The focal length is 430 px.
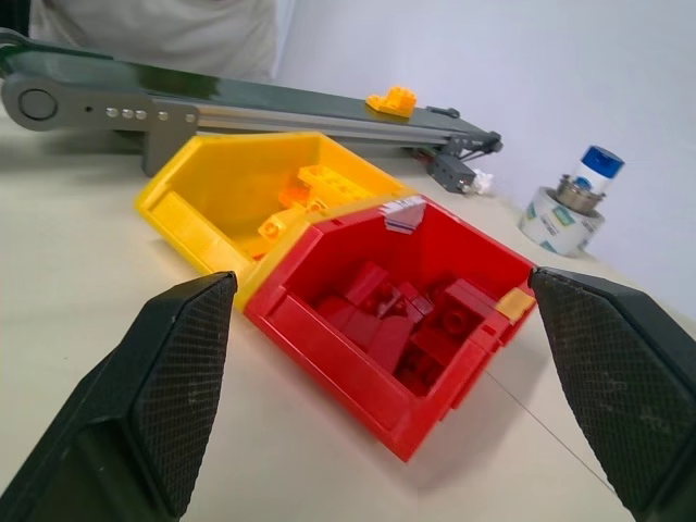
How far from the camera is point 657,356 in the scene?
0.208 ft

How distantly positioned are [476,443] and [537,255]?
0.350m

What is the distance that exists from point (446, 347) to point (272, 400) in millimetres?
104

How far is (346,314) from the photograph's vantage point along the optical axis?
0.823 ft

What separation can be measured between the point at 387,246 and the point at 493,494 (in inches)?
6.47

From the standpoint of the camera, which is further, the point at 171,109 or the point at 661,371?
the point at 171,109

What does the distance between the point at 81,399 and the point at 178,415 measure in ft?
0.049

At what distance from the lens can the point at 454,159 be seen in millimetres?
659

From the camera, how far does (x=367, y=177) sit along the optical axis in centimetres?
36.1

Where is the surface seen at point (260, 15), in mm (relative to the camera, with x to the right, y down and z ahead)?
(-165, -488, 850)

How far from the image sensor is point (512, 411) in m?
0.281

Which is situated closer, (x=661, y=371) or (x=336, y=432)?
(x=661, y=371)

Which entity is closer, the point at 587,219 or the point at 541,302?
the point at 541,302

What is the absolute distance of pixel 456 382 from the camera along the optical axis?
0.636 feet

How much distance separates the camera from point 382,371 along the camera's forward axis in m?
0.205

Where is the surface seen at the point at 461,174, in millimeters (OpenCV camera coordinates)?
(170, -123, 618)

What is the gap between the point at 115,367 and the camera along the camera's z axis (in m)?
0.063

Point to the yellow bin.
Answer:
[208, 212]

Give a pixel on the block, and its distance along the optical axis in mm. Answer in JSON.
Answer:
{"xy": [392, 100], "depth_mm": 597}
